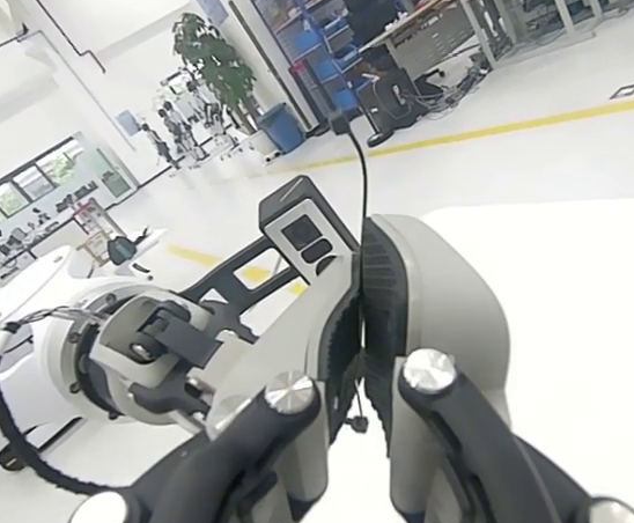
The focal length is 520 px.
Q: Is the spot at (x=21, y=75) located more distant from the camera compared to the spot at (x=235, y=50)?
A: yes
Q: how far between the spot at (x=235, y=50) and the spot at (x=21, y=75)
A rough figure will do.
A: The estimated distance from the spot at (x=21, y=75) to the spot at (x=235, y=50) is 3.1 m.
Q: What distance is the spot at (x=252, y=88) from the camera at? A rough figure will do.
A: The spot at (x=252, y=88) sits 5.3 m from the camera.
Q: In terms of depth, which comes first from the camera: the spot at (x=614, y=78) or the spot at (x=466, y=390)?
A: For the spot at (x=614, y=78) versus the spot at (x=466, y=390), closer to the camera is the spot at (x=466, y=390).
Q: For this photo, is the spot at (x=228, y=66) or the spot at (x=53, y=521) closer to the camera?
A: Between the spot at (x=228, y=66) and the spot at (x=53, y=521), the lens is nearest to the spot at (x=53, y=521).
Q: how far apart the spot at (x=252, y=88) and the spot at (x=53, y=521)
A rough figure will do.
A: The distance of the spot at (x=252, y=88) from the spot at (x=53, y=521) is about 4.2 m.
